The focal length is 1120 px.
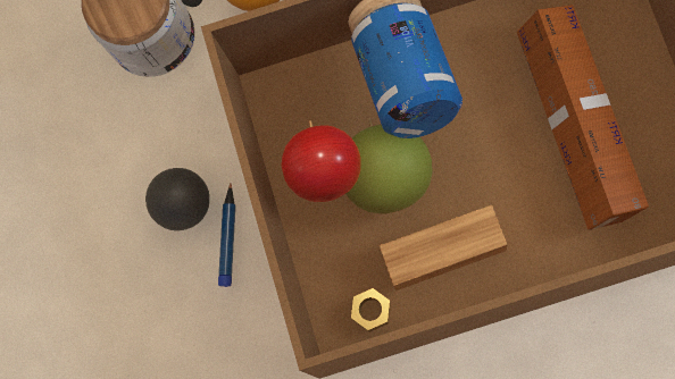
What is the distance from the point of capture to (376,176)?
0.938 meters

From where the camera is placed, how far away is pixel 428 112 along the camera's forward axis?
91.2cm

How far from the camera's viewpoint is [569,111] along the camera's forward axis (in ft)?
3.158

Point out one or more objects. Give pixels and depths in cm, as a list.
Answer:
- nut (364, 299): 97.9 cm
- jar (138, 17): 97.9 cm
- marker (227, 239): 101.4 cm

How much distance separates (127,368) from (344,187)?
27.0 cm

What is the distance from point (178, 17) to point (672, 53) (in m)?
0.449

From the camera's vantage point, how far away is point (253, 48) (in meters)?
1.004

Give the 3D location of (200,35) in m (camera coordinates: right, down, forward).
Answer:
(-0.131, -0.147, 1.073)

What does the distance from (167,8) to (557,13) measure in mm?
344

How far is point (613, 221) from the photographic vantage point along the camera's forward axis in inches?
37.97

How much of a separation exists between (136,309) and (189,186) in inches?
4.99

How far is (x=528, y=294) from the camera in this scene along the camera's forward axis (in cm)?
86.4

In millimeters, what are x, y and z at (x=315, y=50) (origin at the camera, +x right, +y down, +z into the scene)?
(-21, -131, 1051)

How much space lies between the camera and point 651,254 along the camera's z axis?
0.859 meters

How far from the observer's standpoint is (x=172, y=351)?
100.9 centimetres
